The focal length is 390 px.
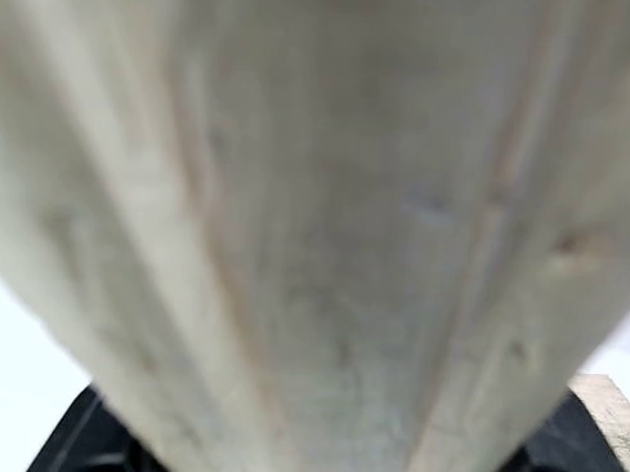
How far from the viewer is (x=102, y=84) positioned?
7.9cm

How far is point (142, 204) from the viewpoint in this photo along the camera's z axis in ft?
0.261

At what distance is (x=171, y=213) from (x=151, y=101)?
0.071 ft

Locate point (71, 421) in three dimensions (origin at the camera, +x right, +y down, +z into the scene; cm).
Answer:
(-3.7, 2.8, 6.2)

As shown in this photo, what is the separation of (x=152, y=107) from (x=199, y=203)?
0.068 feet

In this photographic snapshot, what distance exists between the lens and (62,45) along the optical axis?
8.0cm

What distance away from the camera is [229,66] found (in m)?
0.078

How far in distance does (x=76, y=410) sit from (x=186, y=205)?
0.039 metres

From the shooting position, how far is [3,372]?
247 millimetres

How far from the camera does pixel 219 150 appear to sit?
0.067 metres

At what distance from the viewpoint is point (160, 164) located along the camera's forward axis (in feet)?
0.260

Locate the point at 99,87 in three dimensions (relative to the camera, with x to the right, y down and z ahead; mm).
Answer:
(-41, -28, 79)

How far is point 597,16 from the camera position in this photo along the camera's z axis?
0.069 meters

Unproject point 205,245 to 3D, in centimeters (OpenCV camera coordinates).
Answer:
(-2.0, 0.2, 7.3)

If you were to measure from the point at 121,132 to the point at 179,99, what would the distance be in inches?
0.50

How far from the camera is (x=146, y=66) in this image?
0.079 m

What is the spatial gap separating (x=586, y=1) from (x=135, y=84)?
0.083 meters
